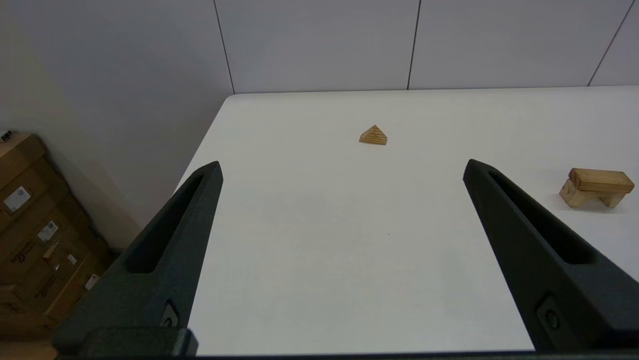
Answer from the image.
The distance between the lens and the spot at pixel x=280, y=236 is 16 inches.
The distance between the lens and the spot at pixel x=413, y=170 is 20 inches.
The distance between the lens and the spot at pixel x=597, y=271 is 3 inches.
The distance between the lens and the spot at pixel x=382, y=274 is 15 inches.
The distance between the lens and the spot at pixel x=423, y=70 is 28 inches.
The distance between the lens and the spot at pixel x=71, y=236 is 41 inches.
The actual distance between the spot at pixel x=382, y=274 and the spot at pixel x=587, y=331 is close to 12 inches.
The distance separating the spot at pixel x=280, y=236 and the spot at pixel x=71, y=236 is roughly 39 inches.
